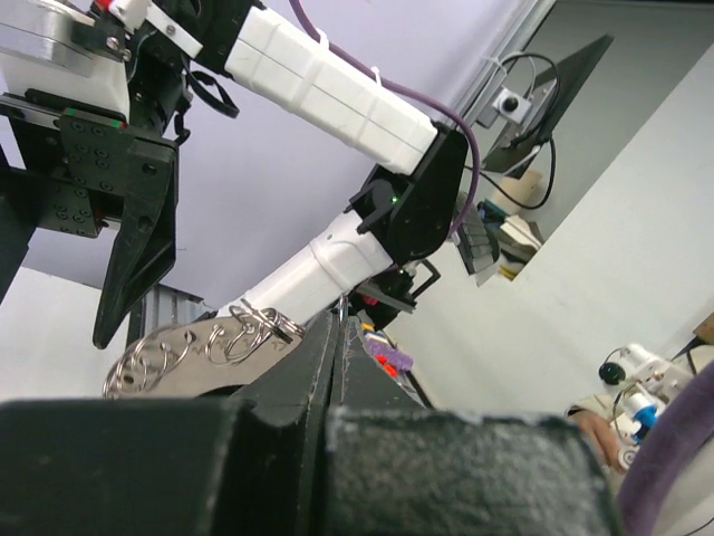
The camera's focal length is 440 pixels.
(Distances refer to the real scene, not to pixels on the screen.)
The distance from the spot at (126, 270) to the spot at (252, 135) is 45.2 centimeters.
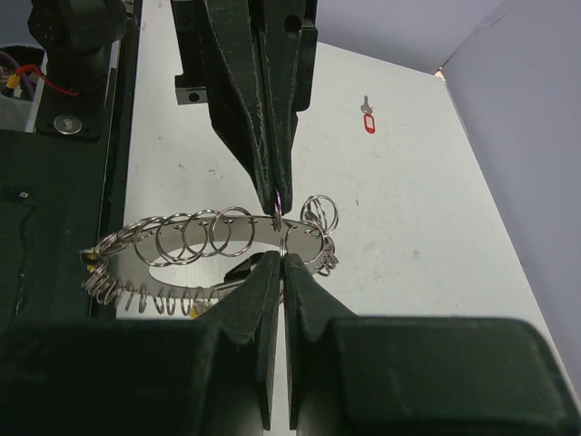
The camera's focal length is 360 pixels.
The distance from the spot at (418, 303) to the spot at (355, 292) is 11.3 centimeters.
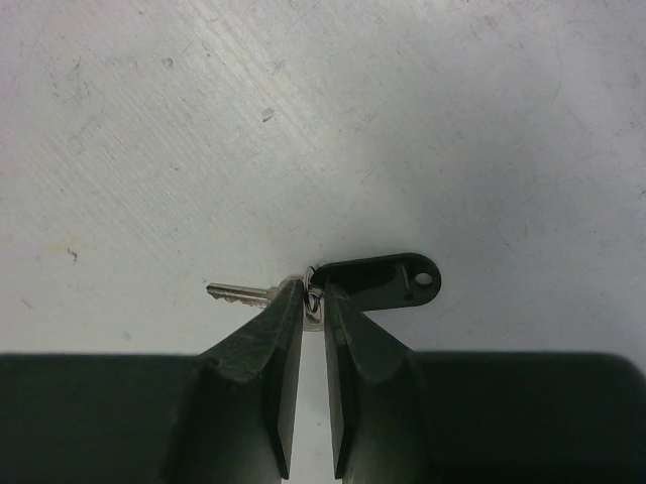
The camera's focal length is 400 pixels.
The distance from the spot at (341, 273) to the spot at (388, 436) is 10.2 centimeters.
